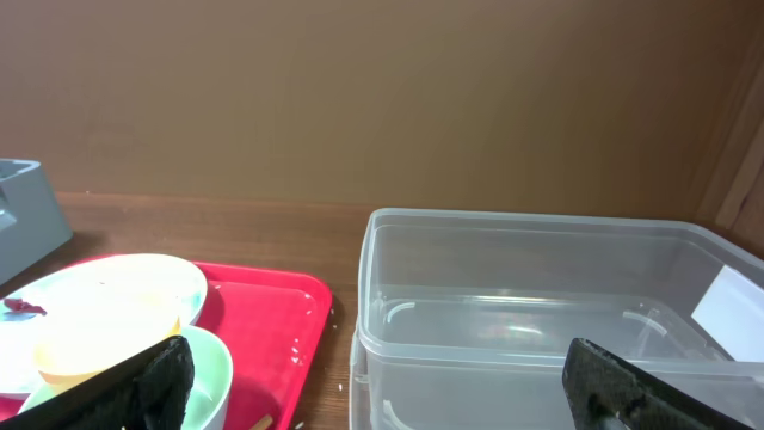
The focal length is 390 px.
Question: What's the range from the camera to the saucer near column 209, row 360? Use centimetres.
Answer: Depth: 28.1 cm.

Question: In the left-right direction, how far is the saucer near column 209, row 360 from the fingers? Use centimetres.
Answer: 12.4 cm to the left or so.

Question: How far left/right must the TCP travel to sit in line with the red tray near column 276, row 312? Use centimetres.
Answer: 10.3 cm to the left, more or less.

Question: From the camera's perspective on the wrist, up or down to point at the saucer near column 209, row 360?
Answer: Nudge it down.

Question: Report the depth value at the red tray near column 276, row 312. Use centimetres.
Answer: About 38.5 cm from the camera.

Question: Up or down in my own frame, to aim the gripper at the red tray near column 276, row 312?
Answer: The gripper should go down.

